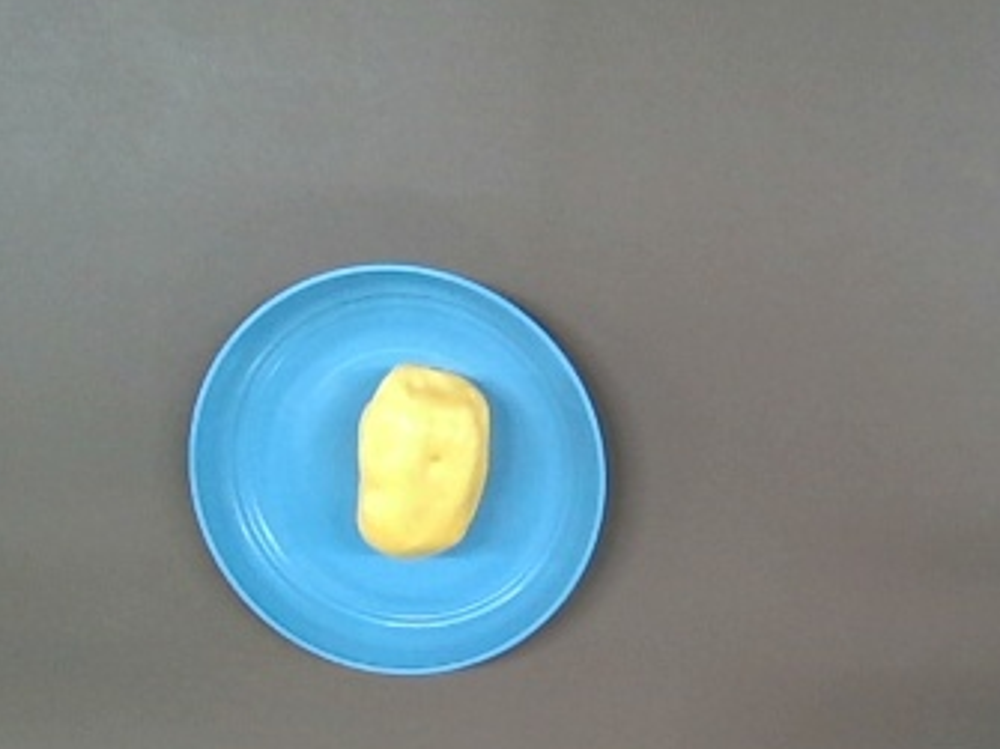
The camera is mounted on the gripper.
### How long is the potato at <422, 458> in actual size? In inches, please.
My estimate is 3.3 inches.

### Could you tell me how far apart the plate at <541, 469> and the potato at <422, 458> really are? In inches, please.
The distance is about 2.7 inches.

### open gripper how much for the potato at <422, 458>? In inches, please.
2.3 inches or so.

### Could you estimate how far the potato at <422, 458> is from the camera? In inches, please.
I'd estimate 20.5 inches.

